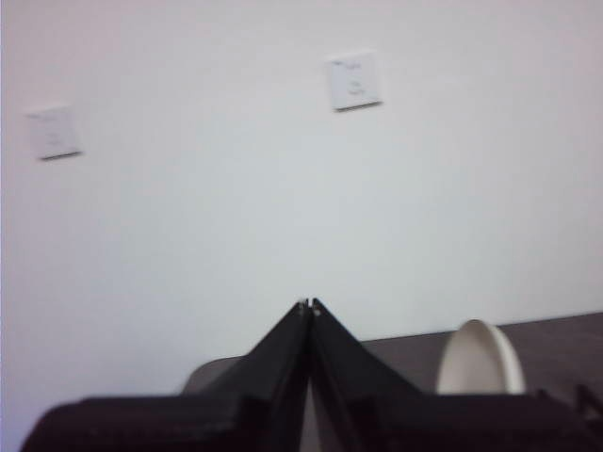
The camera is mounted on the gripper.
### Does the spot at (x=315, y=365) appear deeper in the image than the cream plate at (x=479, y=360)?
no

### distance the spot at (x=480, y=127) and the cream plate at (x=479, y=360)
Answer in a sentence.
The actual distance between the spot at (x=480, y=127) and the cream plate at (x=479, y=360) is close to 44.4 cm.

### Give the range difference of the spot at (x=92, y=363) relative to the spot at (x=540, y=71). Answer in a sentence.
The camera's distance to the spot at (x=92, y=363) is greater than its distance to the spot at (x=540, y=71) by 15.5 cm.

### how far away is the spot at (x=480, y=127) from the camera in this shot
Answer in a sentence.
As far as I can tell, the spot at (x=480, y=127) is 79.5 cm from the camera.

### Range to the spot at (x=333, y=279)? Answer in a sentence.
Relative to the camera, the spot at (x=333, y=279) sits at a depth of 86.7 cm.

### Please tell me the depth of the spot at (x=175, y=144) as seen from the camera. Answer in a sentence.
The distance between the camera and the spot at (x=175, y=144) comes out to 82.2 cm.

